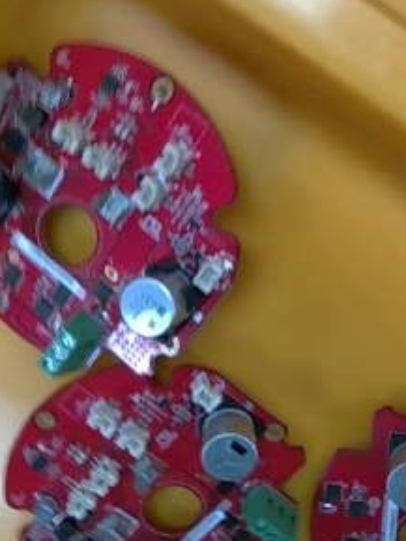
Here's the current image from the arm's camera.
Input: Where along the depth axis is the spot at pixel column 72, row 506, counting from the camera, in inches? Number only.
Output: 8.9
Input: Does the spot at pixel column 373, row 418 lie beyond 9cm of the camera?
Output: yes
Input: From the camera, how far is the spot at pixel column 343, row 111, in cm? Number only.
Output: 20.1
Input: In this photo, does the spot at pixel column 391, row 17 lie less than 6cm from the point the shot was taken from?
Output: no
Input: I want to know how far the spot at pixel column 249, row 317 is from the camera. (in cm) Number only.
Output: 22.3
